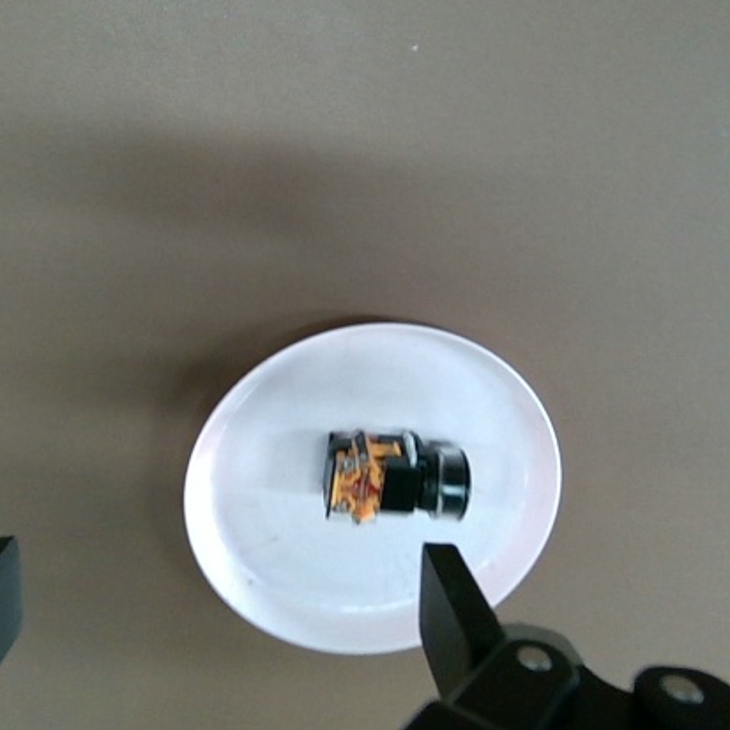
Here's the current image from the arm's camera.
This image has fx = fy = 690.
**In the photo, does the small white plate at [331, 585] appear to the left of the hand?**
No

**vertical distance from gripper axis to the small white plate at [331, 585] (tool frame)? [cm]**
11.2 cm down

